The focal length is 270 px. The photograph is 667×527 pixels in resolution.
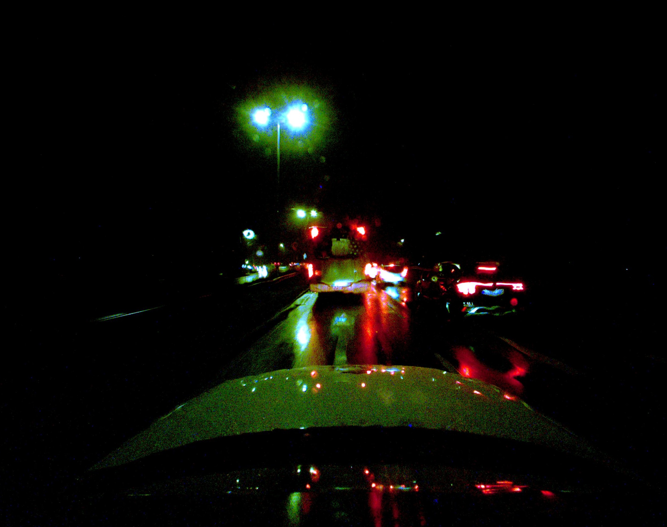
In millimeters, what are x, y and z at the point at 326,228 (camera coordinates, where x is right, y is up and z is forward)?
(-289, 1391, 10949)

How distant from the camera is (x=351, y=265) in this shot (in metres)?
10.9

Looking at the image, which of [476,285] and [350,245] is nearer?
[476,285]

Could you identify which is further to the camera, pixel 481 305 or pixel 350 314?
pixel 350 314

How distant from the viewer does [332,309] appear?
35.9ft

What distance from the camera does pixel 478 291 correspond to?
233 inches

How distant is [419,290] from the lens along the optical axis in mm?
9246

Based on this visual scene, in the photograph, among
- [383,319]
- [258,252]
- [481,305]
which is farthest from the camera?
[258,252]

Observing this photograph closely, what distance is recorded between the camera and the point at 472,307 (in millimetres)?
5877

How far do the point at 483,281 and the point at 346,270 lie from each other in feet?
18.7

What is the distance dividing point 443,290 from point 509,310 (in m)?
1.52

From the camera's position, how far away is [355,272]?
1084 centimetres

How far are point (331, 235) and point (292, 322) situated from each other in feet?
15.1

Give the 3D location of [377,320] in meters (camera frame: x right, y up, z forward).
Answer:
(1.20, -1.53, 7.26)

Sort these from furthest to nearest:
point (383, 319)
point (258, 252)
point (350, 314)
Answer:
point (258, 252) > point (350, 314) > point (383, 319)

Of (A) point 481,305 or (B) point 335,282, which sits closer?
(A) point 481,305

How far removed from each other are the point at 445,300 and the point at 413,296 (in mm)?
4931

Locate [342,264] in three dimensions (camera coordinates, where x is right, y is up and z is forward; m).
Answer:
(0.38, -0.02, 10.84)

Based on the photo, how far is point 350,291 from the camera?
1085cm

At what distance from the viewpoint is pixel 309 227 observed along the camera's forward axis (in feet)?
35.7

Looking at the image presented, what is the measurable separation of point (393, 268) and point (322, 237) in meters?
8.50

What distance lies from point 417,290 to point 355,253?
9.49ft

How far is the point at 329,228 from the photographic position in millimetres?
10835
